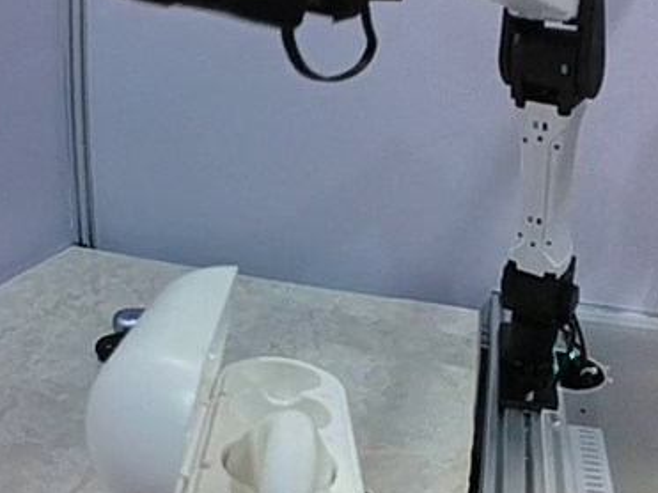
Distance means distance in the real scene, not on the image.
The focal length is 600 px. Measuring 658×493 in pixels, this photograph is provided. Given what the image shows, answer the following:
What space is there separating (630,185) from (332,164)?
1.493 ft

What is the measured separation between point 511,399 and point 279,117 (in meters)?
0.541

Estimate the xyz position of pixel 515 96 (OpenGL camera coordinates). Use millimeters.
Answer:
(177, 138, -538)

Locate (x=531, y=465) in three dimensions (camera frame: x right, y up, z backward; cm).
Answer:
(19.9, -21.3, -54.4)

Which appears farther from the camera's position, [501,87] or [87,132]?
[87,132]

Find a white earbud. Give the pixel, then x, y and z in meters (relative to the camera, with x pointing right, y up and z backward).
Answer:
(286, 469), at (-0.005, -0.029, -0.075)

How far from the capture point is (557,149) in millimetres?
541

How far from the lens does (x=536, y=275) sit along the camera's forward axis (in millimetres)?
628

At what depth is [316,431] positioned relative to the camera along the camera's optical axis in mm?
85

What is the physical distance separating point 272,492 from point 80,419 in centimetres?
57.2

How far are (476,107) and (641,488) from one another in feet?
1.822

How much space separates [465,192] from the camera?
885mm

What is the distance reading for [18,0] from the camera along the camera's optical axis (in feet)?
2.631

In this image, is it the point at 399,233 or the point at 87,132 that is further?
the point at 87,132

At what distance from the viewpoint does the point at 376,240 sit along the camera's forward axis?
943mm

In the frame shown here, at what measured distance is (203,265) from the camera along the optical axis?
103.9 cm

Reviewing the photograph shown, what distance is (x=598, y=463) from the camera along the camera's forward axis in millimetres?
543

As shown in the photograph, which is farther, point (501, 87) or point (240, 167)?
point (240, 167)
